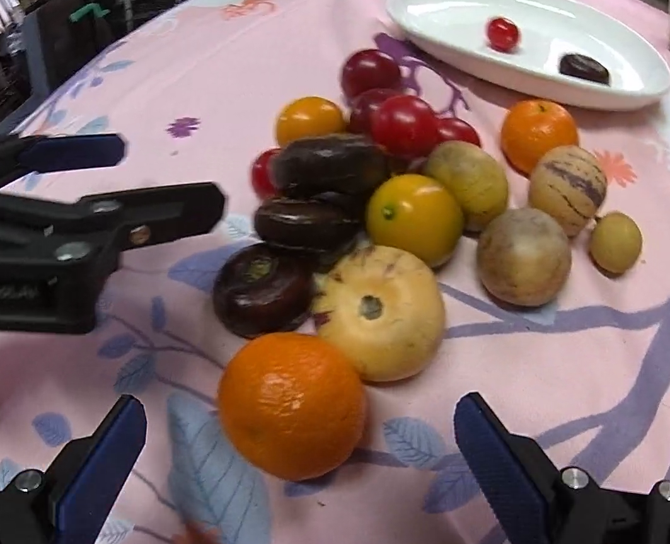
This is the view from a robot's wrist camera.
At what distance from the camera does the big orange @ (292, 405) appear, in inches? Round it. about 4in
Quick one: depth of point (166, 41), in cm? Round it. about 36cm
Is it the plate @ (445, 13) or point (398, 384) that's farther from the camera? the plate @ (445, 13)
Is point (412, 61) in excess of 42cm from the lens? no
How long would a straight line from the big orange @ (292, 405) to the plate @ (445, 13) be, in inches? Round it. about 15in
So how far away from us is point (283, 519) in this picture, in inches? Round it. about 4in
